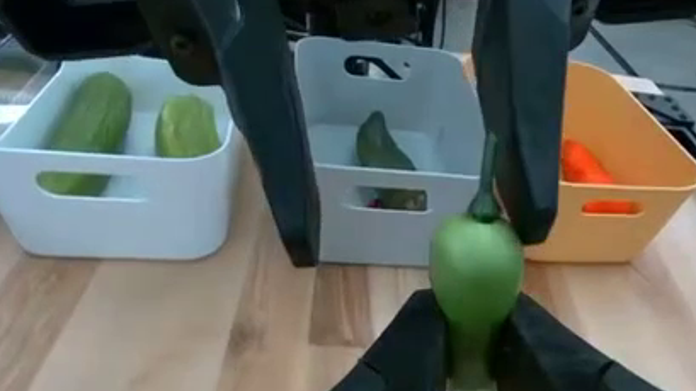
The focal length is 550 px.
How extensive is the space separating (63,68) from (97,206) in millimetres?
161

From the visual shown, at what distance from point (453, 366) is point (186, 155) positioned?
0.33 meters

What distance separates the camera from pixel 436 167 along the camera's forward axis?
465 millimetres

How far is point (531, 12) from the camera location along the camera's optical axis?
94 millimetres

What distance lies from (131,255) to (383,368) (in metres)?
0.32

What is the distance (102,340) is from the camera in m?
0.31

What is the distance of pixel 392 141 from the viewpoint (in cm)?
45.3

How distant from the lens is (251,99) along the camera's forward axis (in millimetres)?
93

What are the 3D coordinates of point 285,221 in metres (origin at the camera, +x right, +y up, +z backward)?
(-0.009, -0.004, -0.084)

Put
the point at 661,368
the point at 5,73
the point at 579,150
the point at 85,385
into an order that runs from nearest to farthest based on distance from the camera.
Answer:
the point at 85,385, the point at 661,368, the point at 579,150, the point at 5,73

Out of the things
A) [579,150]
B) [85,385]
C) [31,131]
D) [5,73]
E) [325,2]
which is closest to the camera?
[325,2]

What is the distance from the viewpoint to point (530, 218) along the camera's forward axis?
0.08 m

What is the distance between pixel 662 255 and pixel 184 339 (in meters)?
0.35

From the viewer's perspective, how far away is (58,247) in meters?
0.35

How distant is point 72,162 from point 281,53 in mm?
251

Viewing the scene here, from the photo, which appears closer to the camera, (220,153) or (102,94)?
(220,153)

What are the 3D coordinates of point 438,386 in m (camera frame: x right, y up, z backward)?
(0.012, -0.026, -0.072)

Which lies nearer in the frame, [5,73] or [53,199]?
[53,199]

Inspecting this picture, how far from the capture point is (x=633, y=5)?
142mm

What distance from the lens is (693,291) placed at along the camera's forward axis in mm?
370

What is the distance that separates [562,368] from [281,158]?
0.05 m

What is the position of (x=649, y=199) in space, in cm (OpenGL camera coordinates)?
(19.8, -0.2, -33.9)

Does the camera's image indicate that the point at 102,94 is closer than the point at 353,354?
No
